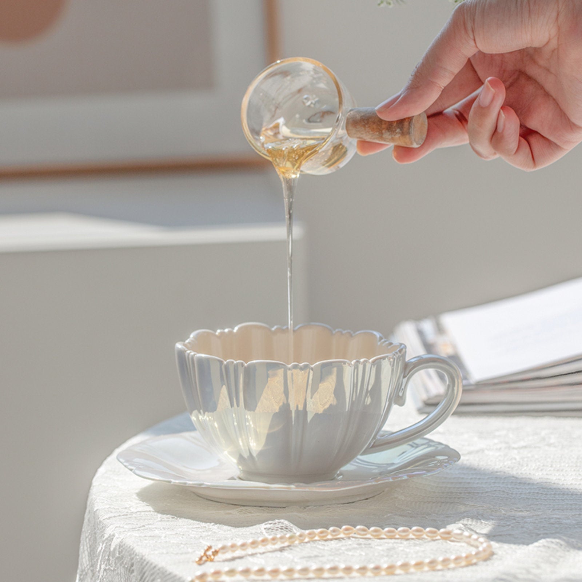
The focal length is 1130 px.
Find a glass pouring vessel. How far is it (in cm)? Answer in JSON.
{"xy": [314, 118], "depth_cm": 58.6}
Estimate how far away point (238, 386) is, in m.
0.48
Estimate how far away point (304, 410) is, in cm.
47.6
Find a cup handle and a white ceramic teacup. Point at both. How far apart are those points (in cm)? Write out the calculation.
Cup handle: pixel (436, 414), depth ≈ 51.2 cm
White ceramic teacup: pixel (301, 397), depth ≈ 47.4 cm
Gap across the image ≈ 6.2 cm
Depth gap = 51.2 − 47.4 = 3.8 cm
Distance = √(gap across the image² + depth gap²) = √(6.2² + 3.8²) = 7.3 cm
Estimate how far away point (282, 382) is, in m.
0.47
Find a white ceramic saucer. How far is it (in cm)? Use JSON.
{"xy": [231, 489], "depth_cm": 47.1}
